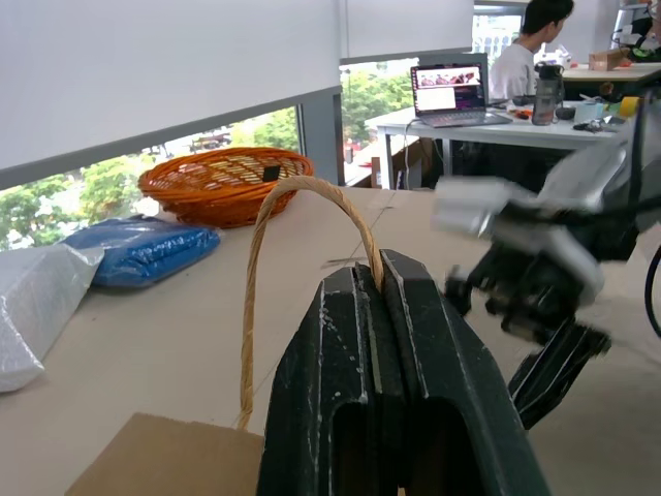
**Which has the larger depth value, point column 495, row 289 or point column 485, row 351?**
point column 495, row 289

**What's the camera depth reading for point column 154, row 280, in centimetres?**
46.4 cm

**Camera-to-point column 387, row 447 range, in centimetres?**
6.2 cm

